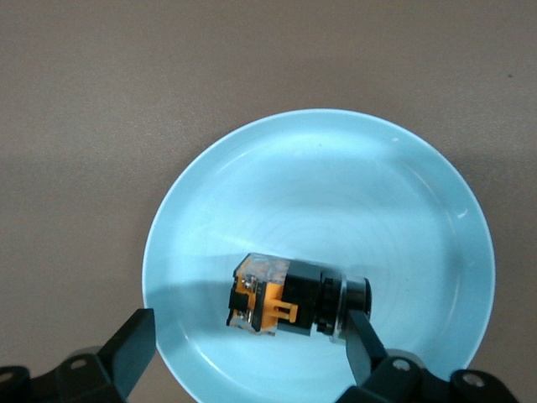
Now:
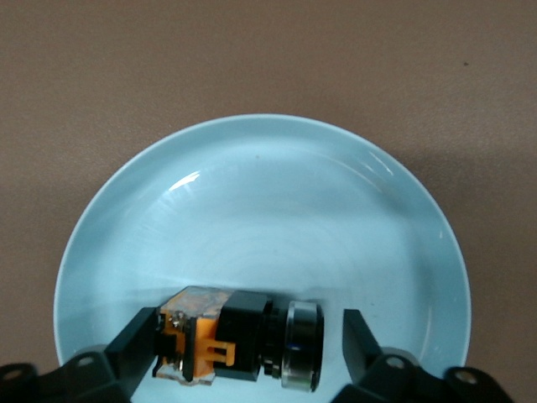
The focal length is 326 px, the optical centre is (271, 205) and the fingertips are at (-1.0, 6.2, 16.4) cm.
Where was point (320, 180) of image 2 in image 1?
[373, 170]
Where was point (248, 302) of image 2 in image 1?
[307, 272]
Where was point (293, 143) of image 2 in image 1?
[353, 136]
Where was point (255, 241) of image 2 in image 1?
[311, 218]
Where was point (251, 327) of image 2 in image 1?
[311, 293]
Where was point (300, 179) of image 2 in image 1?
[356, 167]
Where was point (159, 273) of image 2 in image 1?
[227, 239]
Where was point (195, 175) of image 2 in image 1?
[264, 157]
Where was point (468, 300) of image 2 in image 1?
[493, 284]
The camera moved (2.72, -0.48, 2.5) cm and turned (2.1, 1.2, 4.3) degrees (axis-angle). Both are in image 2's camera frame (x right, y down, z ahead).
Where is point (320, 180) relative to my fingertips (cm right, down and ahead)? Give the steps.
In image 1: (373, 170)
Lens distortion: small
With the camera's turn undone = (373, 170) rotated by (-2.1, -1.2, -4.3) degrees = (363, 175)
Parallax in x = 363 − 320 = 43 px
Pixels from centre = 363 − 271 = 92 px
Depth = (focal length × move right − pixels from centre × move ahead) / parallax = (326 × 2.72 − 92 × 2.5) / 43 = (886.72 − 230) / 43 = 656.72 / 43 = 15.3 cm
Right of the camera = (x − centre x) × depth / focal length = (320 − 271) × 15.3 / 326 = 2.3 cm
Down from the camera = (y − centre y) × depth / focal length = (180 − 205) × 15.3 / 326 = -1.2 cm
From the fingertips = (right, down, depth) − fingertips = (2.3, -1.2, 15.3) − (-1.0, 6.2, 16.4) = (3.3, -7.4, -1.1) cm
Between the fingers? no
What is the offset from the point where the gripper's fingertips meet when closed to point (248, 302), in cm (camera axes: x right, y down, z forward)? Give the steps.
In image 1: (307, 272)
Lens distortion: small
With the camera's turn undone = (307, 272) rotated by (-2.1, -1.2, -4.3) degrees = (306, 282)
Parallax in x = 306 − 248 = 58 px
Pixels from centre = 306 − 271 = 35 px
Depth = (focal length × move right − pixels from centre × move ahead) / parallax = (326 × 2.72 − 35 × 2.5) / 58 = (886.72 − 87.5) / 58 = 799.22 / 58 = 13.8 cm
Right of the camera = (x − centre x) × depth / focal length = (248 − 271) × 13.8 / 326 = -1.0 cm
Down from the camera = (y − centre y) × depth / focal length = (302 − 205) × 13.8 / 326 = 4.1 cm
From the fingertips = (right, down, depth) − fingertips = (-1.0, 4.1, 13.8) − (-1.0, 6.2, 16.4) = (0.0, -2.1, -2.6) cm
Between the fingers? no
